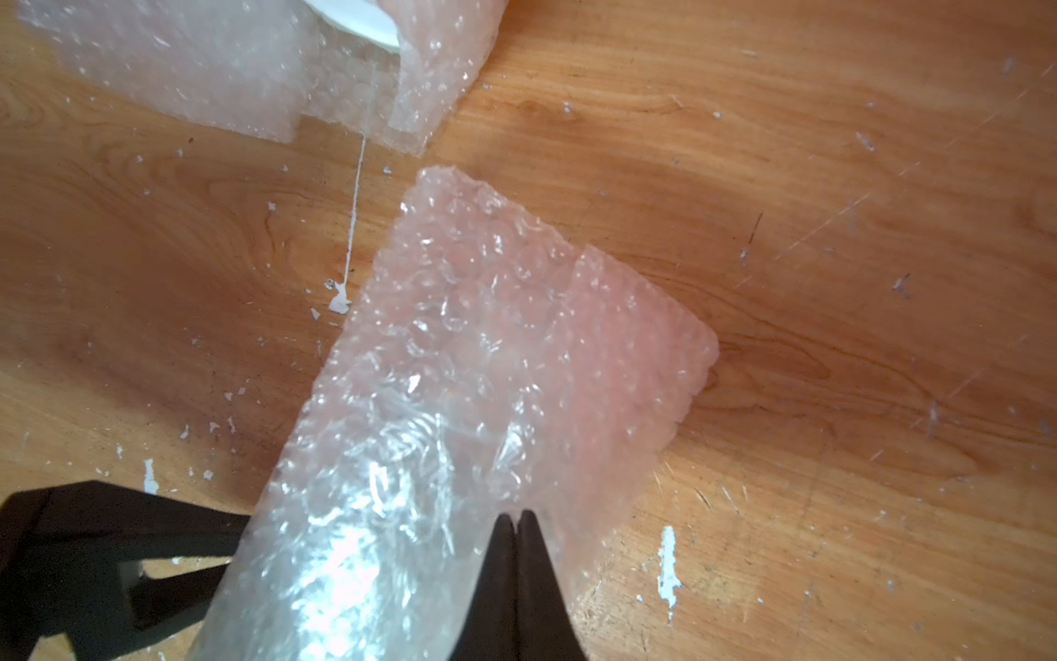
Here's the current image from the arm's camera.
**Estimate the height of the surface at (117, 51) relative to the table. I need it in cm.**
5.3 cm.

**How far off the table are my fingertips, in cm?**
5.8 cm.

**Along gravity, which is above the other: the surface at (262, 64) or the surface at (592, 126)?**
The surface at (262, 64).

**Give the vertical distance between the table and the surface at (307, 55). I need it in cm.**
1.8 cm.

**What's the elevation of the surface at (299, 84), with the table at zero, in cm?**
1.9 cm.

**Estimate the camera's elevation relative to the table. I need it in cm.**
15.3 cm.

